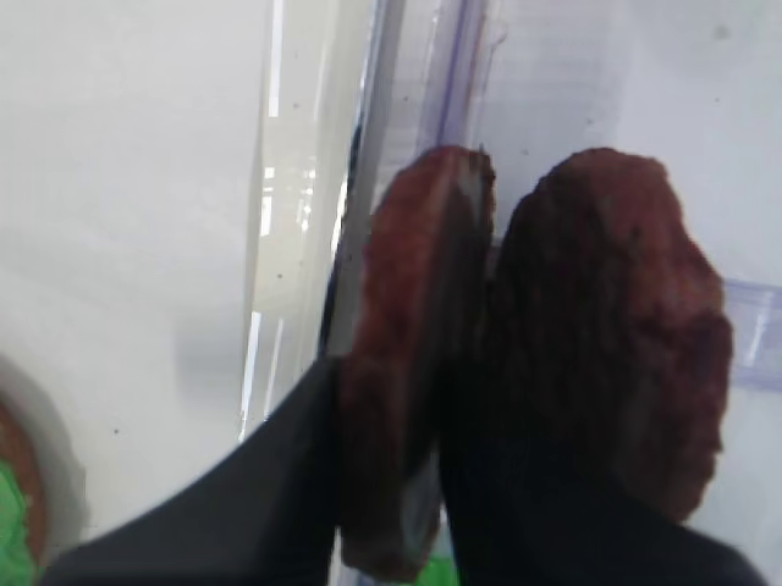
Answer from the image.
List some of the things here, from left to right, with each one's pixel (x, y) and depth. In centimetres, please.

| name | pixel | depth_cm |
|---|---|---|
| green and brown object | [22, 501] | 15.5 |
| clear plastic container | [693, 87] | 17.8 |

